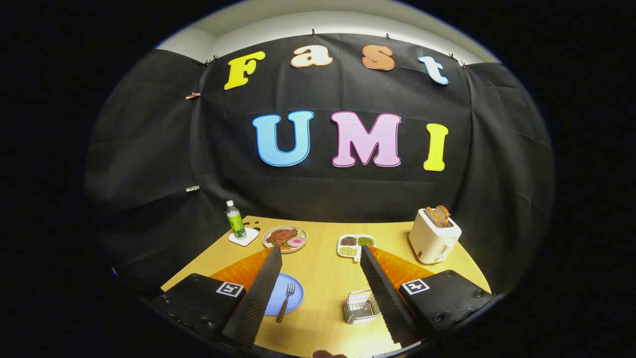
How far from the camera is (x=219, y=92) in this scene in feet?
2.27

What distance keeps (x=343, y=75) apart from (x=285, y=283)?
1.01m

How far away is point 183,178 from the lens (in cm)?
75.8

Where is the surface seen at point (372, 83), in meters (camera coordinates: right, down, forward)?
(0.243, -0.563, 0.610)

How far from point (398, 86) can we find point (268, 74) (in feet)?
2.24

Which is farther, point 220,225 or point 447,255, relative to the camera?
point 220,225

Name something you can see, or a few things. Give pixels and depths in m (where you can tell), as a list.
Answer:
- white toaster (434, 238): 0.403 m
- white coaster (245, 239): 0.666 m
- blue plate (297, 296): 0.359 m
- wire cutlery holder (360, 307)
- white divided dish (354, 245): 0.609 m
- green bottle (235, 219): 0.648 m

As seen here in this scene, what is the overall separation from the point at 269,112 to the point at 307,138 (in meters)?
0.27

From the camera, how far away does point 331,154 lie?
748 mm

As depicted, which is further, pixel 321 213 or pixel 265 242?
pixel 321 213

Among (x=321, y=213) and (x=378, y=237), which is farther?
(x=321, y=213)

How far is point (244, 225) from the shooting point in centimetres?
82.1

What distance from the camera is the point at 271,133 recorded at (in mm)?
744

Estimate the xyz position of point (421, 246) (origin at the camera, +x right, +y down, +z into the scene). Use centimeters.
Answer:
(35.6, 25.1, 46.4)

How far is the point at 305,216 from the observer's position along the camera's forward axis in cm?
87.7

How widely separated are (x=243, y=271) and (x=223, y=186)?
3.309 feet

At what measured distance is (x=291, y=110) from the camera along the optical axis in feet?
2.29

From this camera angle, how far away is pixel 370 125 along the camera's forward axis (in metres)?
0.68
